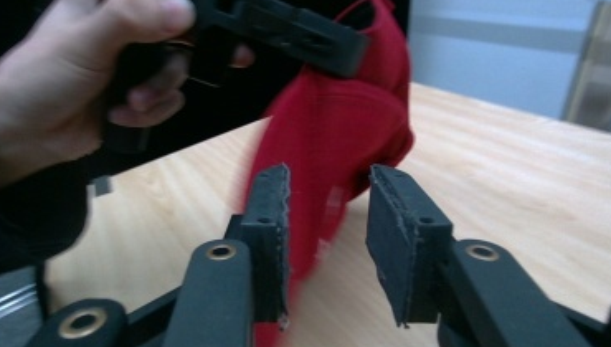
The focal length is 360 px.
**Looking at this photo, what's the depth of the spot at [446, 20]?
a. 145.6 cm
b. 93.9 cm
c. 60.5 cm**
a

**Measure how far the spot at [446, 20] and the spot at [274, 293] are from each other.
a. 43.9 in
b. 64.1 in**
b

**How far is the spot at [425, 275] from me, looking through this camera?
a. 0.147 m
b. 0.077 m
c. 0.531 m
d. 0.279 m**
b

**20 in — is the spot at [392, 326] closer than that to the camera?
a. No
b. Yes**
b

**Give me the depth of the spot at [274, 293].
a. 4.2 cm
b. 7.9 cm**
b

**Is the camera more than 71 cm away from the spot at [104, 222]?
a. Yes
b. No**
b

